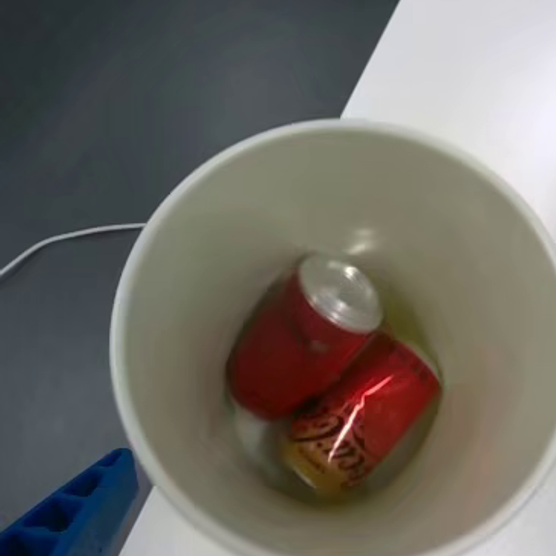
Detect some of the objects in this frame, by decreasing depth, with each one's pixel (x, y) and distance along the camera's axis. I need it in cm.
white cable: [35, 248]; 128.8 cm
red soda can: [333, 445]; 39.3 cm

